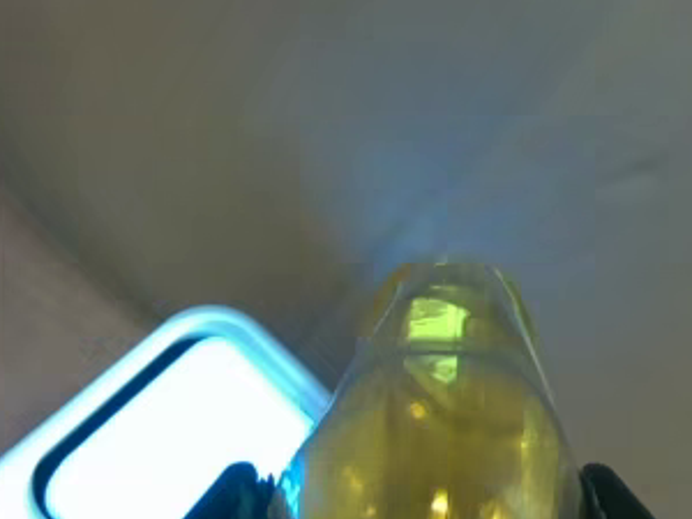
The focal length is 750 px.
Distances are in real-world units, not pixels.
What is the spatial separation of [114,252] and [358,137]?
0.156m

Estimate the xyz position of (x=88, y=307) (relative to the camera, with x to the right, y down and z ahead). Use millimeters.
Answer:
(-112, 21, 349)

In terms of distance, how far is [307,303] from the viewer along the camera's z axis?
0.326 meters

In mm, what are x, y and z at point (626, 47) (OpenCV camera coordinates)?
(83, -63, 211)

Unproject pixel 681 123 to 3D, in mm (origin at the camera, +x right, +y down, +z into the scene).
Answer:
(101, -41, 212)

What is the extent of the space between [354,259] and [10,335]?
5.70 inches

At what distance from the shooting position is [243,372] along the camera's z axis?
0.864 feet

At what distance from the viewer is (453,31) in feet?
0.779

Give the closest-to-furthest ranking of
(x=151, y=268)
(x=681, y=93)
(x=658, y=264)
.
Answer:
(x=681, y=93)
(x=658, y=264)
(x=151, y=268)

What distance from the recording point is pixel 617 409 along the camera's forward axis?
0.271m

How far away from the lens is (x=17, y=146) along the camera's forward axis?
0.378 metres

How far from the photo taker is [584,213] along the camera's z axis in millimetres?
242

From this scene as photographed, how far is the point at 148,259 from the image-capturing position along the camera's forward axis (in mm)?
368

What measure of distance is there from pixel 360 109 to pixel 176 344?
0.103 meters

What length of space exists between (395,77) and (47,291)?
0.187 meters

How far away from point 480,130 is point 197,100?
0.121 metres

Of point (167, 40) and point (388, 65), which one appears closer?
point (388, 65)

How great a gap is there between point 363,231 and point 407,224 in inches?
0.81

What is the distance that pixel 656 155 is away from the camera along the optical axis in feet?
0.724

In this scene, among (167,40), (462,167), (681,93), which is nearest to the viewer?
(681,93)

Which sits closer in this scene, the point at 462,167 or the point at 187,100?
the point at 462,167

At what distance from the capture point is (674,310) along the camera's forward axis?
241 millimetres

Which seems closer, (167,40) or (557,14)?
(557,14)
